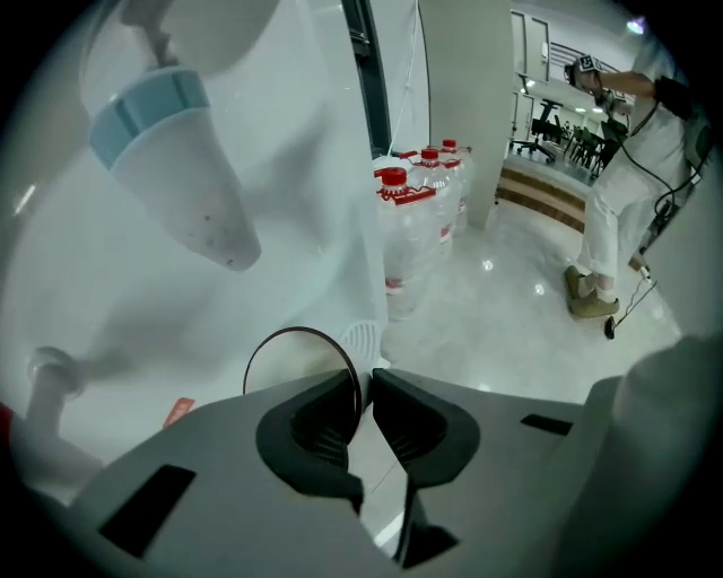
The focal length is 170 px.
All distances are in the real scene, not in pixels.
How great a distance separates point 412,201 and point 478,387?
0.657m

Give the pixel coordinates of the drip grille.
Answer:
(362,338)

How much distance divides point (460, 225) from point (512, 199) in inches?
37.34

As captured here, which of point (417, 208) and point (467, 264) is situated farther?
point (467, 264)

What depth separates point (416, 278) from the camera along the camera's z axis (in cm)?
54.7

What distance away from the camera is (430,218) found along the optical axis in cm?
42.4

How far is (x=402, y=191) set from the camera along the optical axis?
41.0 cm

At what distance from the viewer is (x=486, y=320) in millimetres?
647

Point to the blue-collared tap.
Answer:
(171, 158)

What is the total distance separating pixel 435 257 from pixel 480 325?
388 millimetres

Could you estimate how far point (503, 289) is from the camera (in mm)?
716

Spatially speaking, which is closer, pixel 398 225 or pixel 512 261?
pixel 398 225

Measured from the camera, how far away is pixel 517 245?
87.3 centimetres

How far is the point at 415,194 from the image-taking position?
1.193 feet

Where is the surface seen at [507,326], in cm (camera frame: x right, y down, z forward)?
(63.0, 17.0, 60.6)

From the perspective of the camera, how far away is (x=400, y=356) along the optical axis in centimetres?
62.8

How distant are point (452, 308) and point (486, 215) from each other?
2.382ft

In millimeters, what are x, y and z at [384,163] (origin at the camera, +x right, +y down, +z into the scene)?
(131, -763, 903)

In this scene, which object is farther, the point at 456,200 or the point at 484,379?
the point at 456,200
